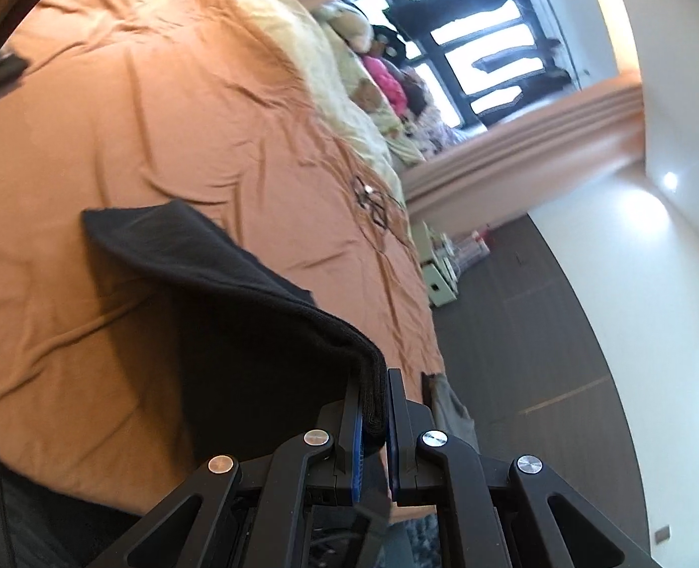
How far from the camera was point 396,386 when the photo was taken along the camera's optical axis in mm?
99

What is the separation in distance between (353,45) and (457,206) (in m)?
1.18

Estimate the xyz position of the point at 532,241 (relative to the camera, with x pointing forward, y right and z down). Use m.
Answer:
(1.837, 1.245, -0.304)

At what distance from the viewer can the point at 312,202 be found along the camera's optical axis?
69.4cm

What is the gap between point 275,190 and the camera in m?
0.58

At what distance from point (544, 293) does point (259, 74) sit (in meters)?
1.84

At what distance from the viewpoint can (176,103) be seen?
1.312 feet

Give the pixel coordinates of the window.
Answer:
[475,49]

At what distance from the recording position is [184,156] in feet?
1.27

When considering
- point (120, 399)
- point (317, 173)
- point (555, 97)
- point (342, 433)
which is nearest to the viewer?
point (342, 433)

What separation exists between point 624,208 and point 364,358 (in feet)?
7.98

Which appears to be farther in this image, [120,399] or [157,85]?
[157,85]

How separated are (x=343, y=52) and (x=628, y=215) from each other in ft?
6.85

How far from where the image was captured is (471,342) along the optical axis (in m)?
1.75

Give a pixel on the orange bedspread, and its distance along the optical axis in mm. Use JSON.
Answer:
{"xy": [144, 149], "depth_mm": 319}

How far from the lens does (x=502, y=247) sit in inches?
76.95

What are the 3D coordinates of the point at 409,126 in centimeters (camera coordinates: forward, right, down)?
(163.9, 33.9, -93.4)

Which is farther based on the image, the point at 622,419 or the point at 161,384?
the point at 622,419

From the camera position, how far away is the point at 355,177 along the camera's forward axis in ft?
3.20
